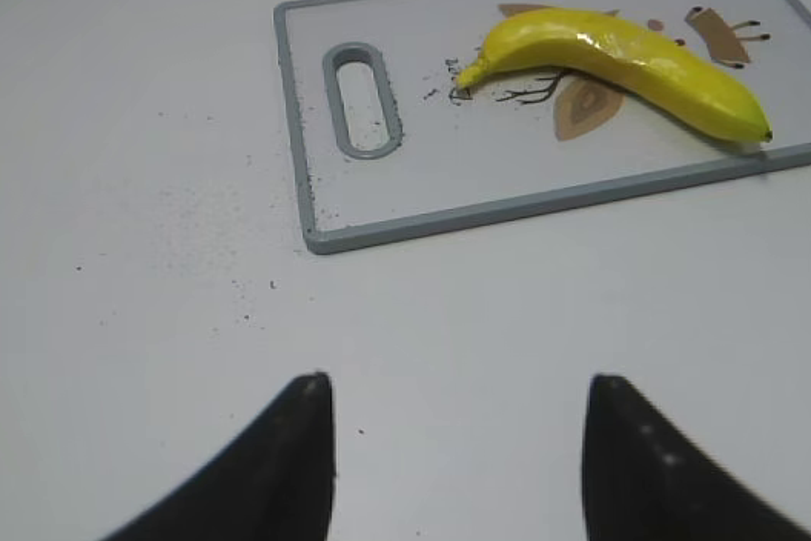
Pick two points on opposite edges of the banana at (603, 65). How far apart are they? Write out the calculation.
Actual size ≈ 16.0 cm
Edge pixels: (484, 41), (757, 97)
Apparent size = sqrt((757 - 484)^2 + (97 - 41)^2) = 279 px
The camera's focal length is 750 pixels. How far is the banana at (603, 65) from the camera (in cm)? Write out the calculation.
Distance from the camera = focal length * actual size / apparent size = 750 * 16.0 / 279 = 43.0 cm
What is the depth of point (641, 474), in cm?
9.0
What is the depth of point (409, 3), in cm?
52.7
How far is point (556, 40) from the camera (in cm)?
45.3
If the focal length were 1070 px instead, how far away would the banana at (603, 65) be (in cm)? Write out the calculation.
Distance from the camera = focal length * actual size / apparent size = 1070 * 16.0 / 279 = 61.4 cm
